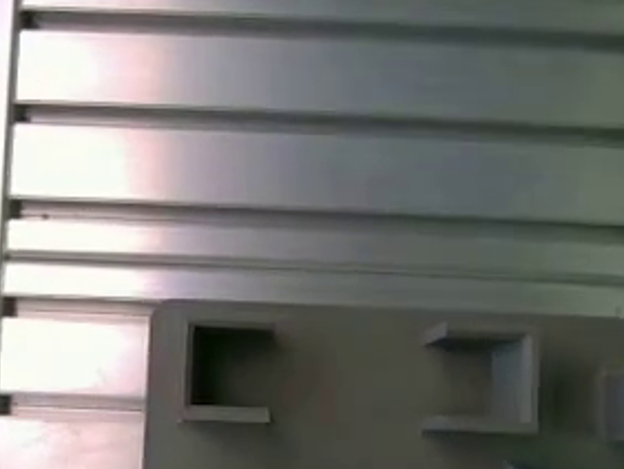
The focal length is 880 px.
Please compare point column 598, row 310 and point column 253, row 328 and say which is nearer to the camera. point column 253, row 328
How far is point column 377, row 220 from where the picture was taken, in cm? 36.7
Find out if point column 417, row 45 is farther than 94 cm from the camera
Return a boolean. False
